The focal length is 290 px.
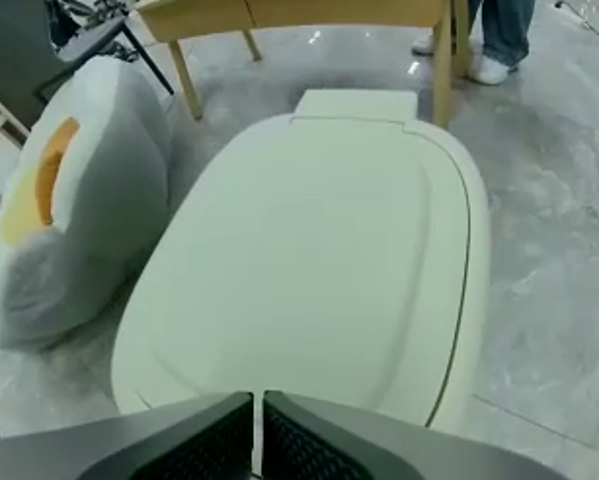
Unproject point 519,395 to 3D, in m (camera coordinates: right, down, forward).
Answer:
(0.382, 0.255, 0.411)

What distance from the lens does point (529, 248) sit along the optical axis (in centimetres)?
53.4

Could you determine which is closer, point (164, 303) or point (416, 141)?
point (164, 303)

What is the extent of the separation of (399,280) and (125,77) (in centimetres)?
65.2

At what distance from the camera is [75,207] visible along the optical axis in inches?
16.51

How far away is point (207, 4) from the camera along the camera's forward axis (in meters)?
0.581

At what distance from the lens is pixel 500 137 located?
68.9cm

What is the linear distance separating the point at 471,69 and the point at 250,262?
1.027 meters

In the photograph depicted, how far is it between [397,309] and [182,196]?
0.813 meters

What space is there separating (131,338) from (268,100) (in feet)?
3.269

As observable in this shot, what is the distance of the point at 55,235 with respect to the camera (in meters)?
0.419

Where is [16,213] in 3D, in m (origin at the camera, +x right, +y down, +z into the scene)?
(-0.874, -0.094, 0.674)

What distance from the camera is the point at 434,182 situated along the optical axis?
19.1 cm

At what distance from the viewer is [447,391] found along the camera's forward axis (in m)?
0.131

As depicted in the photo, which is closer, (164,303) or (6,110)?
(164,303)

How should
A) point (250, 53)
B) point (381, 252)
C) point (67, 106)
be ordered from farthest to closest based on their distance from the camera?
point (250, 53), point (67, 106), point (381, 252)

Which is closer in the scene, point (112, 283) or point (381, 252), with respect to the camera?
point (381, 252)

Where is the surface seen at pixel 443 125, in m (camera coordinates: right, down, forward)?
(0.328, -0.256, 0.621)

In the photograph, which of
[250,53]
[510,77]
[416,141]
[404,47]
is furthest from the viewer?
[250,53]

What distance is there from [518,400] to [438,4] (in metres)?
0.667

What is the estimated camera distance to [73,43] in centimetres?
83.4

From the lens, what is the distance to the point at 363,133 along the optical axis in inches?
8.77

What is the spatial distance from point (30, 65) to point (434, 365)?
1241 millimetres
